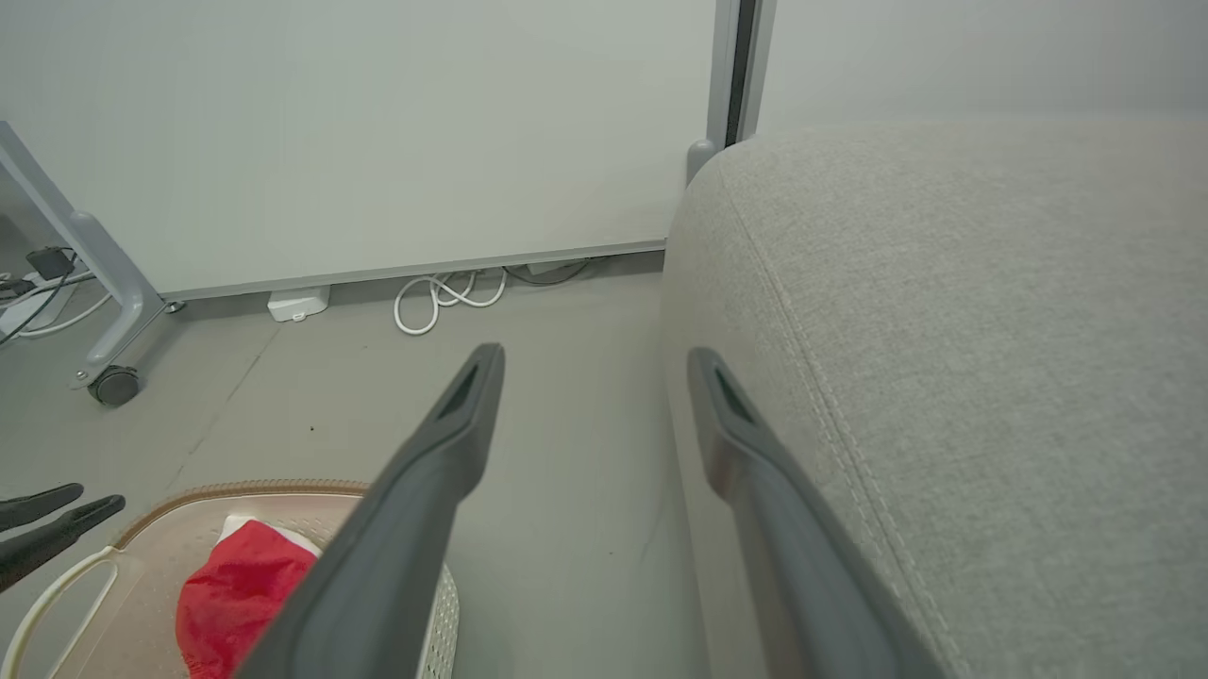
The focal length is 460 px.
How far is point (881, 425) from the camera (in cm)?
17.8
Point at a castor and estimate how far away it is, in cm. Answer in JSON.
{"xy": [112, 386], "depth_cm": 68.1}
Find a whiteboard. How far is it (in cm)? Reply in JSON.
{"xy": [377, 140], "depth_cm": 63.5}
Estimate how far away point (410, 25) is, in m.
0.545
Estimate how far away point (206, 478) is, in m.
0.583
